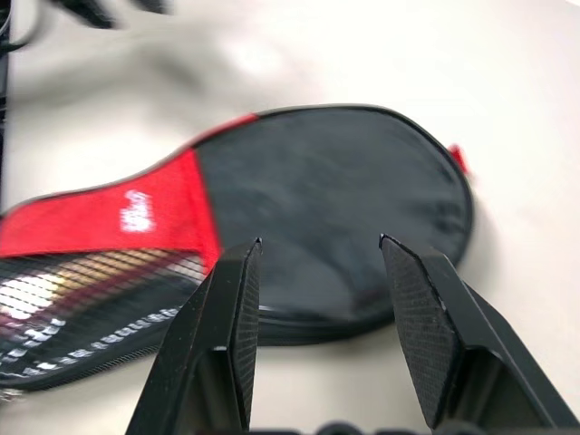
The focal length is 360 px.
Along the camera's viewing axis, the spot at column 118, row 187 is 22.1 centimeters out.
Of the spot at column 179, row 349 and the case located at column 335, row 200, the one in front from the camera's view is the spot at column 179, row 349.
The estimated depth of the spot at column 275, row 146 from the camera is 24.0 centimeters.
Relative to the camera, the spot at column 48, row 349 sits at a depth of 16.6 centimeters.
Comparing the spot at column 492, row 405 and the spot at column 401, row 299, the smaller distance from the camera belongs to the spot at column 492, row 405.
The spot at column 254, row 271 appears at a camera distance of 8.5 centimeters.
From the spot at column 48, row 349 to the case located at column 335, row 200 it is 16.4 centimeters.
